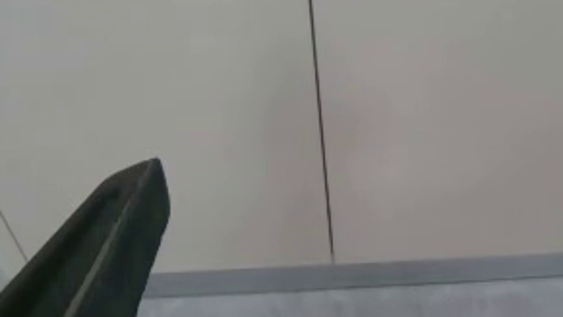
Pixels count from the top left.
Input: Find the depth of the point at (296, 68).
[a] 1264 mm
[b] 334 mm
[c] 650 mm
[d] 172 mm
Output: [c]
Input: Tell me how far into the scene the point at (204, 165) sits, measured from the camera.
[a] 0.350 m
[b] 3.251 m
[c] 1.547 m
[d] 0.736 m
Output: [d]
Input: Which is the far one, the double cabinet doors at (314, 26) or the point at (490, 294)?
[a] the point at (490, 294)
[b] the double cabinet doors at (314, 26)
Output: [a]
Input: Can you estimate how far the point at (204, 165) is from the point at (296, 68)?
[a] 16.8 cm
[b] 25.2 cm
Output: [a]
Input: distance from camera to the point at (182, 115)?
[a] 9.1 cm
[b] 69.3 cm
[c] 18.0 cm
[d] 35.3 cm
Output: [b]
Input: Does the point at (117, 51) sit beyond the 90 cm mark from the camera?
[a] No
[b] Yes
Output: [a]
